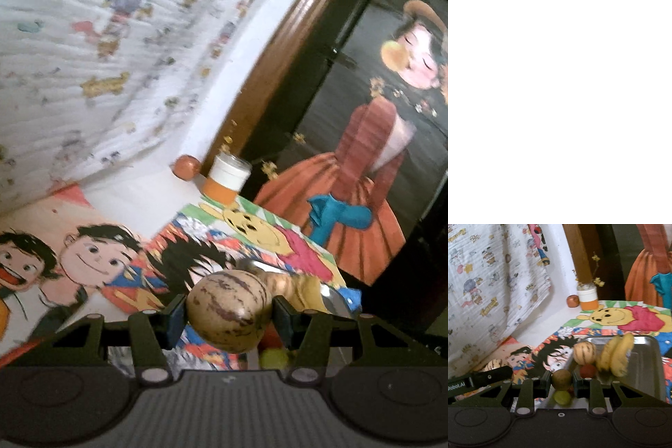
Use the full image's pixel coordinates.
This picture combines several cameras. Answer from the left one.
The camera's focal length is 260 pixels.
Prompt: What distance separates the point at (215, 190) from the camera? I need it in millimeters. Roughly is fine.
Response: 559

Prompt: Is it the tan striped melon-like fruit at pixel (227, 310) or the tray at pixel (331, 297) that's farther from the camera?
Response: tray

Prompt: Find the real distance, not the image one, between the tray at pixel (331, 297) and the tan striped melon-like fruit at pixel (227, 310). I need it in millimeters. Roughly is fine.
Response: 333

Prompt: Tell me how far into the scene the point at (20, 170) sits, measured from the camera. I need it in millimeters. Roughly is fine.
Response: 173

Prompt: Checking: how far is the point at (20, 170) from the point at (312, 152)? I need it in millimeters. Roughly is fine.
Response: 805

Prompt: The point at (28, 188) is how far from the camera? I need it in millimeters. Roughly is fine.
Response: 197

